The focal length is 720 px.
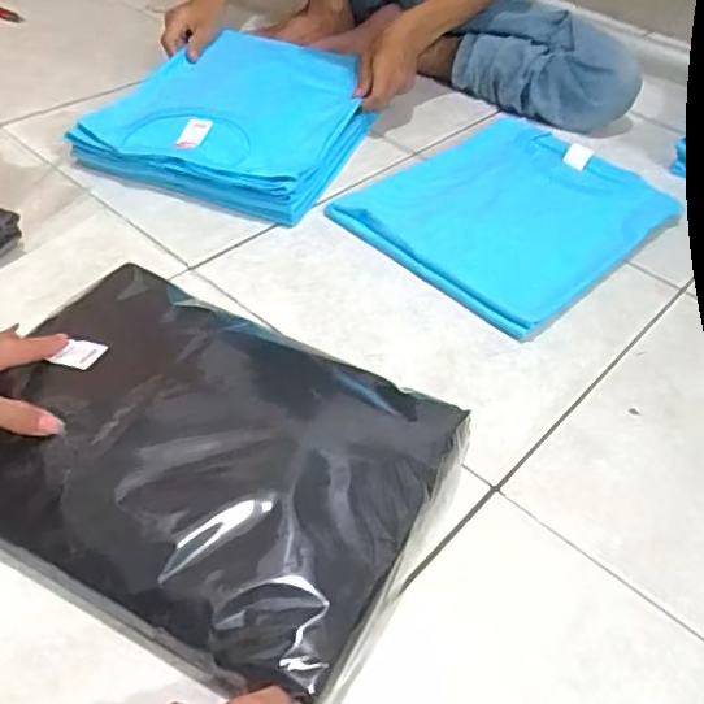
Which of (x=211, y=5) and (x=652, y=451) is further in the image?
(x=211, y=5)

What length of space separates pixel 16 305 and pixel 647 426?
608 millimetres

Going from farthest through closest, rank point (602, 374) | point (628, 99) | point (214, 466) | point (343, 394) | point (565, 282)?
1. point (628, 99)
2. point (565, 282)
3. point (602, 374)
4. point (343, 394)
5. point (214, 466)

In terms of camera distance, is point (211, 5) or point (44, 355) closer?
point (44, 355)

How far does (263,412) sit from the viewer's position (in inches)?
22.03

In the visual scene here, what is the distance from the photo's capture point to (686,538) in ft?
1.869

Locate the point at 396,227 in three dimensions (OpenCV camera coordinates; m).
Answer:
(0.051, -0.140, 0.815)

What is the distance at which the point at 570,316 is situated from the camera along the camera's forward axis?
740 mm

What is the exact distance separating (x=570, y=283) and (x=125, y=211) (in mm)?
510

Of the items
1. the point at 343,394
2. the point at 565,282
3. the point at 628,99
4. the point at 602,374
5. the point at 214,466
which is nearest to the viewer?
the point at 214,466

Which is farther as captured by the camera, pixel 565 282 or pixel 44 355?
pixel 565 282

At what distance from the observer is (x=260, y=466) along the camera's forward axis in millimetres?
523

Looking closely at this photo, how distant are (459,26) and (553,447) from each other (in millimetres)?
682

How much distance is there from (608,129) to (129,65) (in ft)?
2.362

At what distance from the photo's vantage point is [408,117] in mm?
1051

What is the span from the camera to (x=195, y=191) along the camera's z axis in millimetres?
841

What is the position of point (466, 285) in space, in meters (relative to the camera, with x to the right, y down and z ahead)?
(0.122, -0.071, 0.766)

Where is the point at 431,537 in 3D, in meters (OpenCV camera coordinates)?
(0.063, 0.145, 0.567)

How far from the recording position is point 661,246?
0.837m

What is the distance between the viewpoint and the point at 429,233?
31.74 inches

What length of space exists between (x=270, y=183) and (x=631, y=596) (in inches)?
21.55

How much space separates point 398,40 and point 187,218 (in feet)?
1.265

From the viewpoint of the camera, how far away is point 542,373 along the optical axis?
2.257ft
